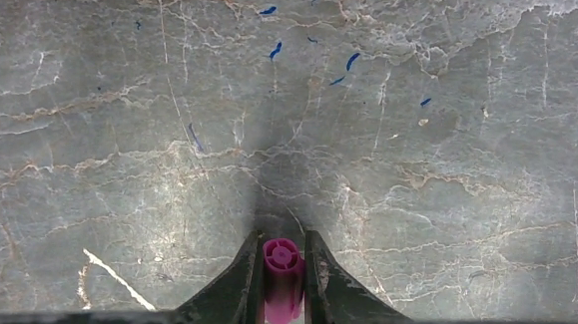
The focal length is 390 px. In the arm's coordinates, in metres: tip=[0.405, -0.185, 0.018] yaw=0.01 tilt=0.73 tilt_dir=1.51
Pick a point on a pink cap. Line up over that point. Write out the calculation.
Pink cap: pixel (283, 285)
Where the gripper would land: (286, 240)
Offset right in the picture ≈ -0.002 m
Offset up in the picture ≈ -0.009 m
Picture right, in the arm's axes = (cos(yaw), sin(yaw)) = (cos(0.01), sin(0.01)) = (1.000, 0.010)
Picture up, in the arm's axes = (-sin(yaw), cos(yaw)) = (-0.010, 1.000)
Move = offset right * picture right + offset up * picture up = -0.002 * (1.000, 0.010) + (-0.009) * (-0.010, 1.000) = (-0.002, -0.009) m
New position = tip + move = (0.405, -0.185) + (-0.002, -0.009) = (0.403, -0.194) m
Distance to move = sqrt((-0.002)^2 + (-0.009)^2) = 0.009 m
Lined up before moving (within 0.02 m)? 0.009 < 0.02, so yes
